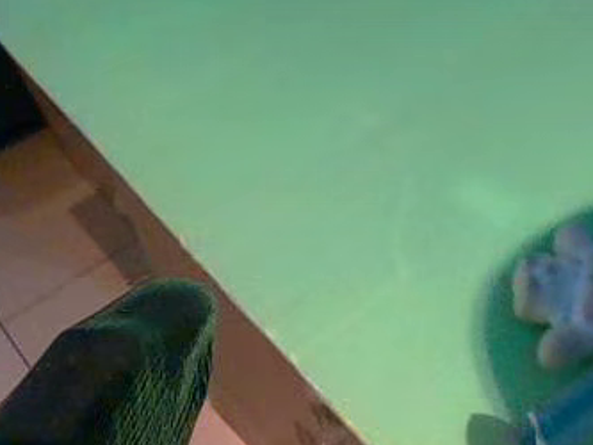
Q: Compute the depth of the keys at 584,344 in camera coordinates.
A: About 204 millimeters.
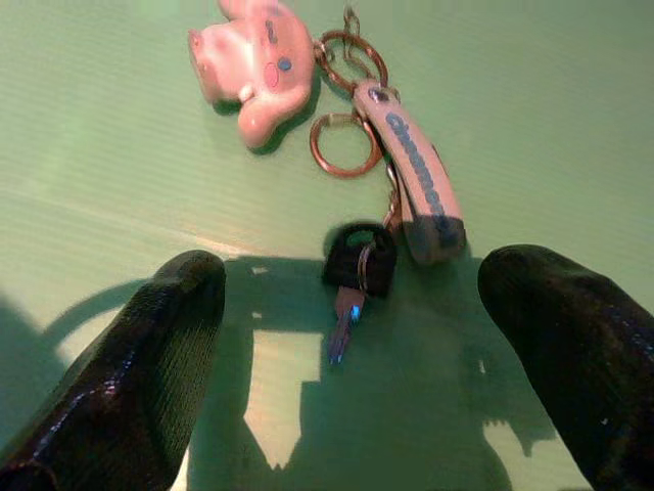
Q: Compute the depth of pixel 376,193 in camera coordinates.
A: About 129 millimeters.
